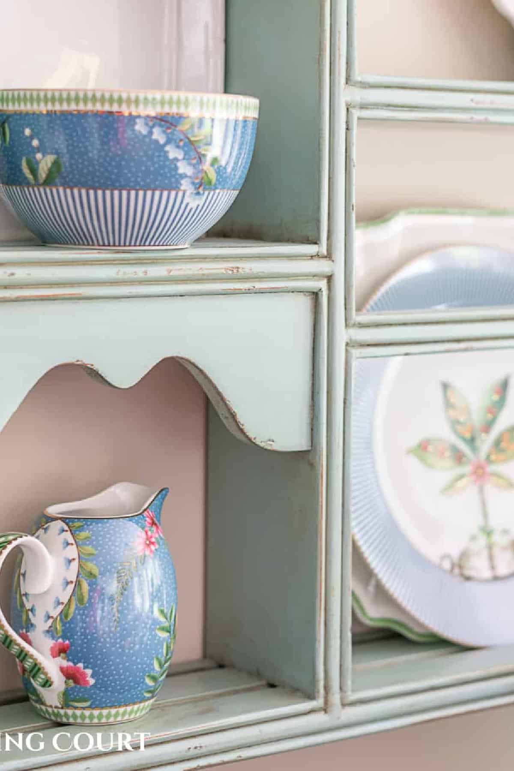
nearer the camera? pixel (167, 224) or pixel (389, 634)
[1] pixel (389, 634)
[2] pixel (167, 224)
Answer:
[2]
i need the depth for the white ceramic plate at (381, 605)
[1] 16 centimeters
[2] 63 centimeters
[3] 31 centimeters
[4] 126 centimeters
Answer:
[4]
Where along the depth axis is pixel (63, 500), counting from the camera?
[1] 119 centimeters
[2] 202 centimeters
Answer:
[1]
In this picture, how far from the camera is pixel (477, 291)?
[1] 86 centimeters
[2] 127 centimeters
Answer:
[2]
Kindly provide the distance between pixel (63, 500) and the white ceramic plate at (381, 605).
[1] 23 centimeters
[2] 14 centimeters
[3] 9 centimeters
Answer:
[1]
